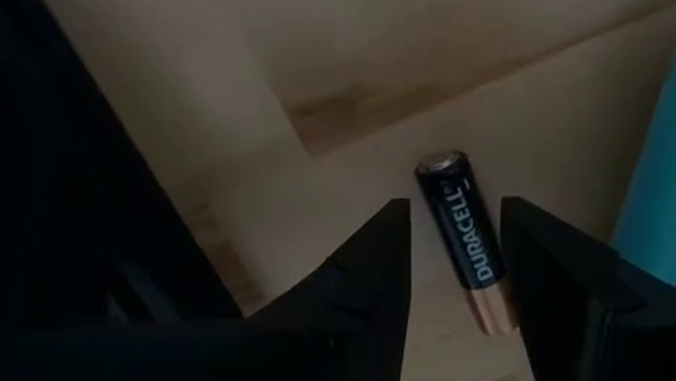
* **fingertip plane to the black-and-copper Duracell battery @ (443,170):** 0.6 in
